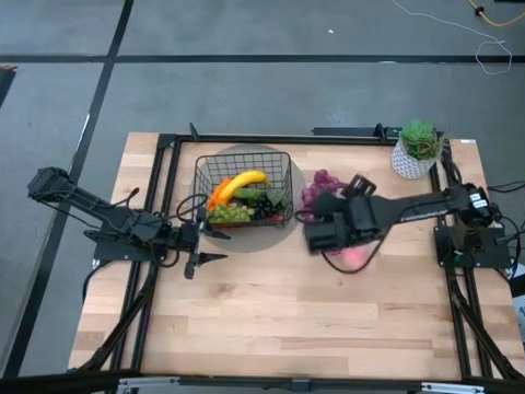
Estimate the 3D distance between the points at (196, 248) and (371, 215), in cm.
48.7
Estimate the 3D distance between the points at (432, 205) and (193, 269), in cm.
56.4
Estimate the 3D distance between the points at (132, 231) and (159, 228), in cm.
9.1
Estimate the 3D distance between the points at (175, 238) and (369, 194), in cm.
48.2
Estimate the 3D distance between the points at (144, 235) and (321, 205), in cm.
40.0
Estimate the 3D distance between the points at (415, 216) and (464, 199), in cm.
9.7
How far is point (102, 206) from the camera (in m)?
0.85
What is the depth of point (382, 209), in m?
0.62
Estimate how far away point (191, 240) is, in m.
0.82
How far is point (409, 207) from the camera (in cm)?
62.7
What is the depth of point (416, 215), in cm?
62.1
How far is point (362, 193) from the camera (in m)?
0.77
